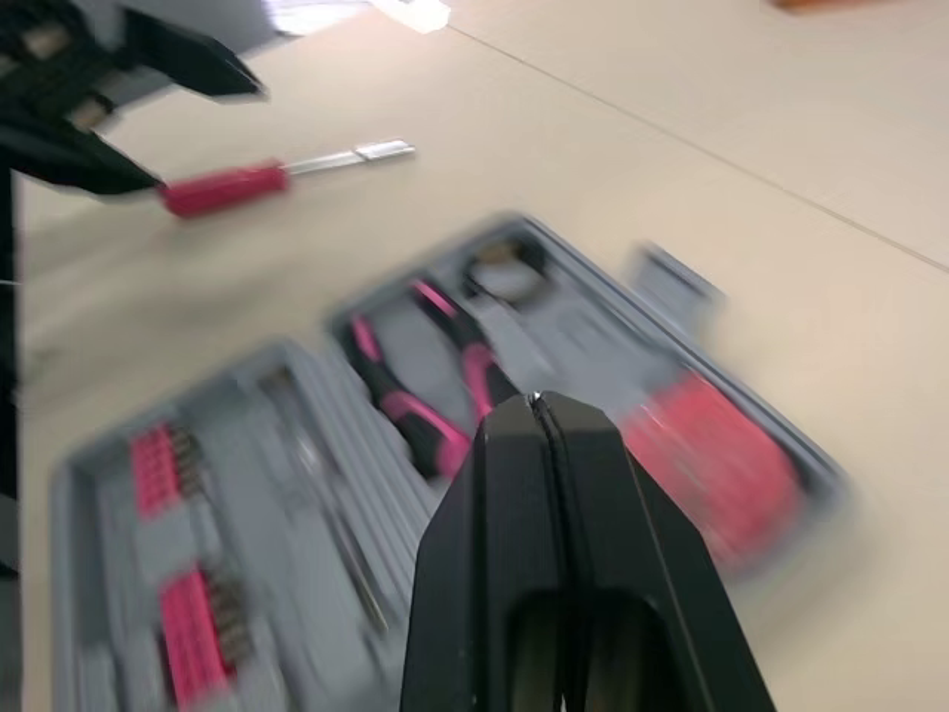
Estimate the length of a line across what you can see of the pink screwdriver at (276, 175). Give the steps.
True size: about 17.5 cm
Edges: (165, 205), (407, 142)
Apparent size = sqrt((407 - 165)^2 + (205 - 142)^2) = 250 px
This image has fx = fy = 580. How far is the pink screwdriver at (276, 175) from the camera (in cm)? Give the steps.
Distance = focal length * true size / apparent size = 580 * 17.5 / 250 = 40.6 cm
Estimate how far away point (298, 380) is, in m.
0.257
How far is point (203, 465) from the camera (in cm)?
24.9
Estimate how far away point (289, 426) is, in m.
0.249
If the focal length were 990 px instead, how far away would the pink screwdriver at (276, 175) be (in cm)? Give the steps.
Distance = focal length * true size / apparent size = 990 * 17.5 / 250 = 69.3 cm
